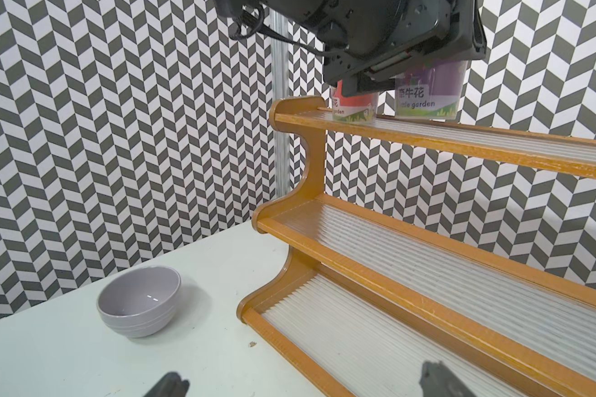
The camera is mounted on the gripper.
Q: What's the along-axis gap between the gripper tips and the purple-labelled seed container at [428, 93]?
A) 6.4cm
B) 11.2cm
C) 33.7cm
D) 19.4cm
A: D
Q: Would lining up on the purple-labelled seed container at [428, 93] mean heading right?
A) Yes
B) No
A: A
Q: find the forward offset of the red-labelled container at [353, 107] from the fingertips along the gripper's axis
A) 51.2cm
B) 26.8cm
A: B
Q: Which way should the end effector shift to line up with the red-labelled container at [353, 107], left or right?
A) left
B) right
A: B
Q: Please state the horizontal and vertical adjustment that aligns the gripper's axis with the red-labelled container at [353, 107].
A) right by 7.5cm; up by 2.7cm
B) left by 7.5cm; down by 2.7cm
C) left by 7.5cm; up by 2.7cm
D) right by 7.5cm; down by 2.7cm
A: A
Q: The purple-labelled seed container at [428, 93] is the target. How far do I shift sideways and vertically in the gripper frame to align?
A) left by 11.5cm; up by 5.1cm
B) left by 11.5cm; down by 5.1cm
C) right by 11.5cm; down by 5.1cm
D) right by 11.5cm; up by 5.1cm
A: D
